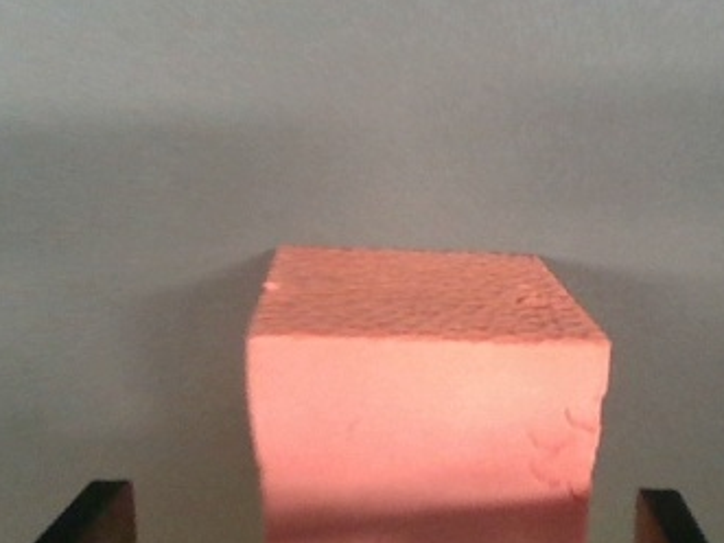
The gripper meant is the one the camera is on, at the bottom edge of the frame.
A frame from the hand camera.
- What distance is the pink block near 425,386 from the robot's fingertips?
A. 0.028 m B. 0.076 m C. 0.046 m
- C
